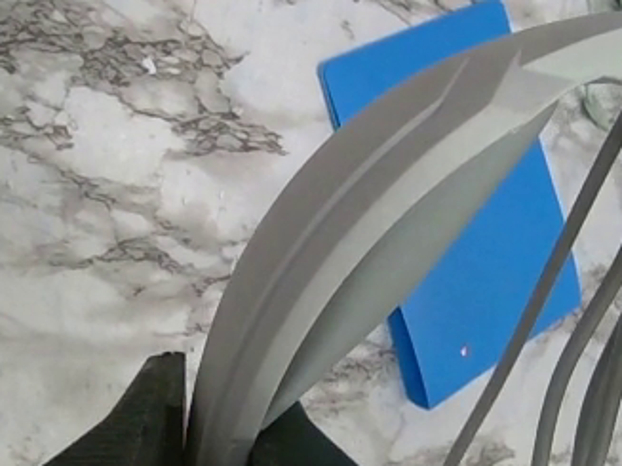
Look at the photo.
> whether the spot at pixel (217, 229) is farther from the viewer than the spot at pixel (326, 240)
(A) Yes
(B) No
A
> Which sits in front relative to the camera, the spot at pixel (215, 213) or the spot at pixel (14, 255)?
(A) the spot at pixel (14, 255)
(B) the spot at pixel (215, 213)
A
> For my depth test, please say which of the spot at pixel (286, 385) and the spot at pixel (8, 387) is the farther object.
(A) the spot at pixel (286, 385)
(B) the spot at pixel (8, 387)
B
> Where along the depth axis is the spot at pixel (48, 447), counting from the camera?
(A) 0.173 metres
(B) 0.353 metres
B
